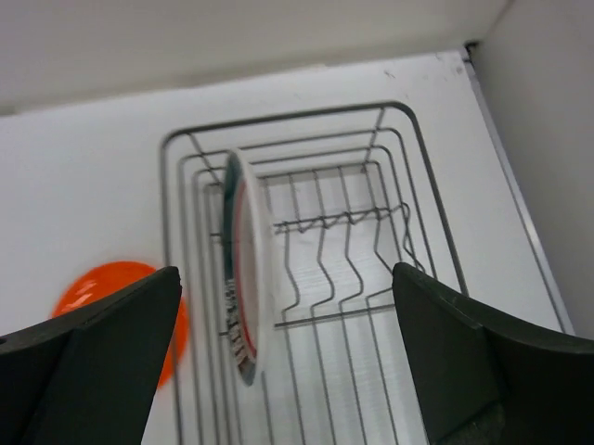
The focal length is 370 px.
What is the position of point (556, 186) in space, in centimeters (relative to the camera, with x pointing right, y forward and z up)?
(31.3, 44.0, 4.7)

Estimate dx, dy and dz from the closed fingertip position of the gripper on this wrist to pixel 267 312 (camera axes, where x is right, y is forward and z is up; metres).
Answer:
(-0.014, 0.083, -0.036)

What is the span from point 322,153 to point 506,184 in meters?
0.235

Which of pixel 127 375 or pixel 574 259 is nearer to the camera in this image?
pixel 127 375

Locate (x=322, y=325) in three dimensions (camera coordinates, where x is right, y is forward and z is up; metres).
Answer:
(0.026, 0.404, -0.111)

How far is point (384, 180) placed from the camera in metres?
0.456

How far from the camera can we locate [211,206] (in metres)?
0.445

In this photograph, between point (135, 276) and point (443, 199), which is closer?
point (135, 276)

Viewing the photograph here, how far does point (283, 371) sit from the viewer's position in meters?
0.390

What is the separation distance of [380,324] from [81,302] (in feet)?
1.095

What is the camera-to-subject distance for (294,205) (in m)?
0.445

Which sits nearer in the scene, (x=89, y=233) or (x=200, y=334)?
(x=200, y=334)

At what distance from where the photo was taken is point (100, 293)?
0.408 m

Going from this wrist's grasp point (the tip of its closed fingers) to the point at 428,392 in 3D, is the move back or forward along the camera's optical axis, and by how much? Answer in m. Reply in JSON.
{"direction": "back", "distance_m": 0.041}

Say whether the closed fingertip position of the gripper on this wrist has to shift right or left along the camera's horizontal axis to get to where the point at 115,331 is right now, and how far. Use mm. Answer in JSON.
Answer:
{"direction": "left", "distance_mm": 44}

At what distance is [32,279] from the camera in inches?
16.43

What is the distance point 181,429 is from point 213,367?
0.067m

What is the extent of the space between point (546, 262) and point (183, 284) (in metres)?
0.437

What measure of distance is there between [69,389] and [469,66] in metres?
0.589

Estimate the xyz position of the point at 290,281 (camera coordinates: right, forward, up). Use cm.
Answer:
(-1.0, 41.8, -6.4)

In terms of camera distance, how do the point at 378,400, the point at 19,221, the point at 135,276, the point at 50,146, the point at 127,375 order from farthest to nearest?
the point at 50,146, the point at 19,221, the point at 135,276, the point at 378,400, the point at 127,375

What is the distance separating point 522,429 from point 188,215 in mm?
417

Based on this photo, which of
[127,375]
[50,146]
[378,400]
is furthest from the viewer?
[50,146]

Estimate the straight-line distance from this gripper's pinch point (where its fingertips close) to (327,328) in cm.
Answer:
27.4

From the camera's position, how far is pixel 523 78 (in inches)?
18.37

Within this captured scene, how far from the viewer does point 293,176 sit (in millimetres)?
456

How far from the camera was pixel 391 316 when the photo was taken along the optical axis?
410 mm
